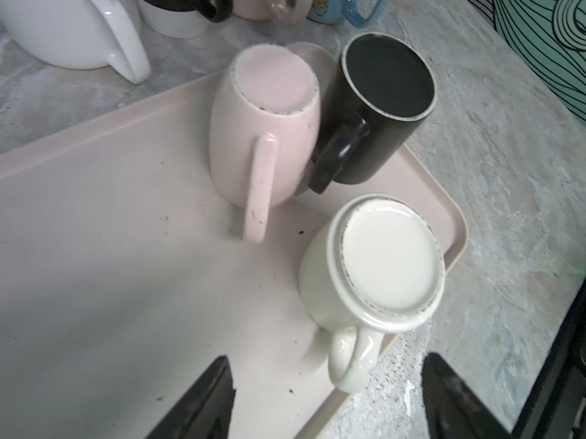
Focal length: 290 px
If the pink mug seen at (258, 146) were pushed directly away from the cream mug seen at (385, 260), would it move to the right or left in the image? left
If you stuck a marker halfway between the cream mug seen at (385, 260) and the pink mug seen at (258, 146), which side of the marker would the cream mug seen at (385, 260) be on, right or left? right
